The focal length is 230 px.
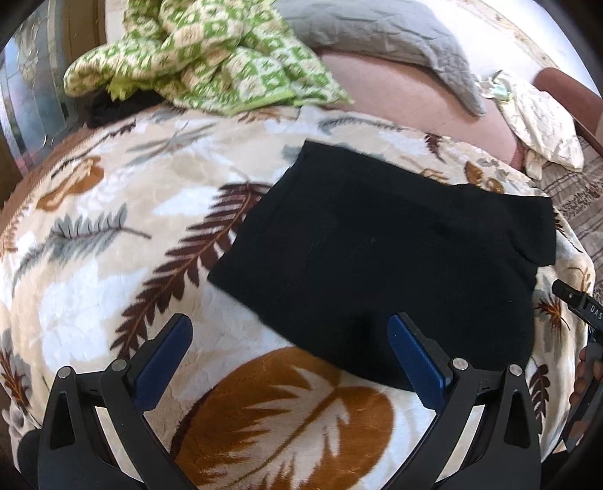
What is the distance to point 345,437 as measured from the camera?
101 mm

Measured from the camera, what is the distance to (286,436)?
0.331ft

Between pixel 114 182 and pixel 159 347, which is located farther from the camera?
pixel 114 182

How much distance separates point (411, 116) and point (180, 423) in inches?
26.18

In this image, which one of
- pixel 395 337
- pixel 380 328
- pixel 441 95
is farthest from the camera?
pixel 441 95

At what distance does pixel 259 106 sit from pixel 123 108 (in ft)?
1.084

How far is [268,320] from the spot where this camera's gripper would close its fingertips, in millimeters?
28

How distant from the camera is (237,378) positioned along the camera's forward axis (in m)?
0.123

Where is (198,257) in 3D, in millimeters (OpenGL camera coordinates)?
(-73, -9, -176)

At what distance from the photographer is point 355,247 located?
18.1cm

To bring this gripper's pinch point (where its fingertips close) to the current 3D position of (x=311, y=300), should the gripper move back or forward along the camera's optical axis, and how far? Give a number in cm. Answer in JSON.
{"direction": "forward", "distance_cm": 2.6}

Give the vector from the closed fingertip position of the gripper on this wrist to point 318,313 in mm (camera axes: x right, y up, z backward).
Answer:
(20, -10, -20)

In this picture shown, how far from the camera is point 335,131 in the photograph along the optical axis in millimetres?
350

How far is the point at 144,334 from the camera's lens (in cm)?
13.0

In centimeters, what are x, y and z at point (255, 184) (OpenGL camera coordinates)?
(-3.6, 6.6, -23.8)

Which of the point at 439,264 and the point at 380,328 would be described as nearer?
the point at 380,328

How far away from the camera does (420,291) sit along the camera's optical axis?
15.3 centimetres

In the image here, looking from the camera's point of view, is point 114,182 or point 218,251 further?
point 114,182

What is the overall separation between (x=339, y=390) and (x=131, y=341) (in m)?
0.142

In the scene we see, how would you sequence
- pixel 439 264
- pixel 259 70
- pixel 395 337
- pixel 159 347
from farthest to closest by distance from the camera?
pixel 259 70, pixel 439 264, pixel 395 337, pixel 159 347

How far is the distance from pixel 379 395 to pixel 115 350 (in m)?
0.181

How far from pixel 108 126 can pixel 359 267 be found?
0.581 m

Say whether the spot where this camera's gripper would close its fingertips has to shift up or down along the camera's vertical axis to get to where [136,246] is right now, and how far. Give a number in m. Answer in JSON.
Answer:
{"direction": "up", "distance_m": 0.035}

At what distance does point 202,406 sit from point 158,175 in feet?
0.700

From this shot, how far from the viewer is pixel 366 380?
126mm

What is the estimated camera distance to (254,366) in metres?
0.129

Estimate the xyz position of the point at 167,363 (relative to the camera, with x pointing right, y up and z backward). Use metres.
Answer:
(-0.052, -0.050, -0.080)
